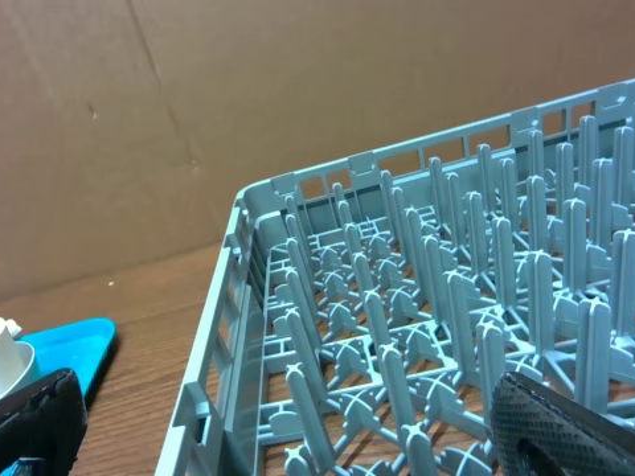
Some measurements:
### how far is the dish rack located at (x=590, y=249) off the gripper centerline, left or right?
[1] right by 24.6cm
[2] left by 24.6cm
1

### Estimate how much forward motion is left before the fingertips draw level with the dish rack.
[1] 24.1cm
[2] 14.4cm
[3] 8.6cm
[4] 40.2cm
1

